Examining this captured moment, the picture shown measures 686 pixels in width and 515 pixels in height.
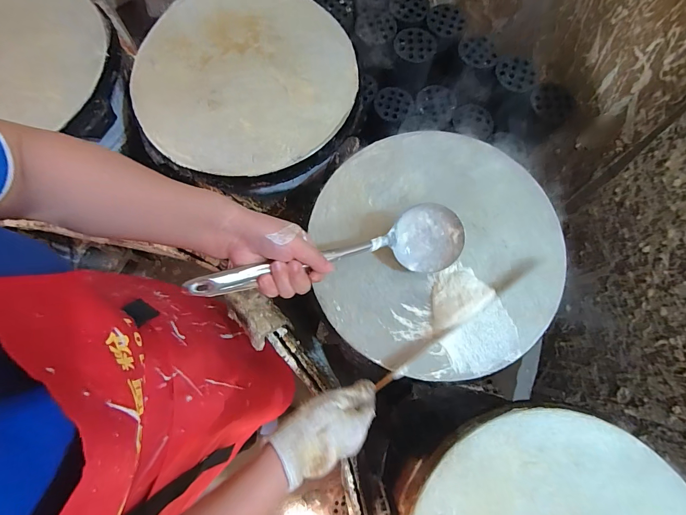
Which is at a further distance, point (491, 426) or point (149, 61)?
point (149, 61)

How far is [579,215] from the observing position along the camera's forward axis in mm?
1224

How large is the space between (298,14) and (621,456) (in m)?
0.844

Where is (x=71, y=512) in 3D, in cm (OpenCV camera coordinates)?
(-15.0, 14.1, 18.9)

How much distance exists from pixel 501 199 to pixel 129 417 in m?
0.529

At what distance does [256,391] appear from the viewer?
60.5 cm

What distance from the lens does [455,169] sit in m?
0.543

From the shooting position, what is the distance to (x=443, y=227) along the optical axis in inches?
18.23

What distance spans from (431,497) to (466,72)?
854 mm

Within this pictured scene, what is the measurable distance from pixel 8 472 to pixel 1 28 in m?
0.840

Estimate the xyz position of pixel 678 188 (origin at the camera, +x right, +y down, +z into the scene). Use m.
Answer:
(0.829, -0.169, 0.844)

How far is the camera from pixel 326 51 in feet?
1.961

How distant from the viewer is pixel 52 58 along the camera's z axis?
0.615m

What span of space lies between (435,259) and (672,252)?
74.0cm

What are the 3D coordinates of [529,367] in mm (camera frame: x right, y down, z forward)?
(719, 422, 1313)

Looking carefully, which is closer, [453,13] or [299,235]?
[299,235]

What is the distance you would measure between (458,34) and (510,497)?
0.932m

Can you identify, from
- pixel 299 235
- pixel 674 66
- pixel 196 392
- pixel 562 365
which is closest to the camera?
pixel 299 235

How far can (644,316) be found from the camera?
836 mm

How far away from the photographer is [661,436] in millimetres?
699

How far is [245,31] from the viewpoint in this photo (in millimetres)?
613

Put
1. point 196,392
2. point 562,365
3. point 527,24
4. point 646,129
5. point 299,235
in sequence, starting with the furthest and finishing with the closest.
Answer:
point 527,24
point 562,365
point 646,129
point 196,392
point 299,235
